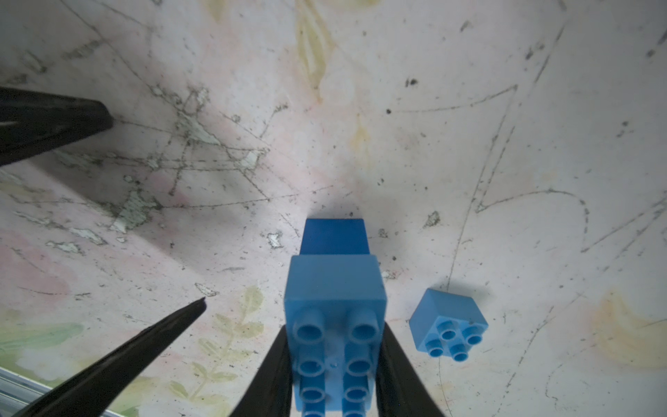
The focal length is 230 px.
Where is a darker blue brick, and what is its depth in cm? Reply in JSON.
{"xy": [334, 236], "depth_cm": 11.4}
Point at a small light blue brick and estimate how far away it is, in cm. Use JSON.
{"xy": [447, 325], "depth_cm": 13.5}
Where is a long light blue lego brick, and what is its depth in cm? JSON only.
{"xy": [335, 288], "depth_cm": 7.2}
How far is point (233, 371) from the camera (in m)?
0.195
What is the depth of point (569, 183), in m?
0.117
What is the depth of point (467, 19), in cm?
8.8
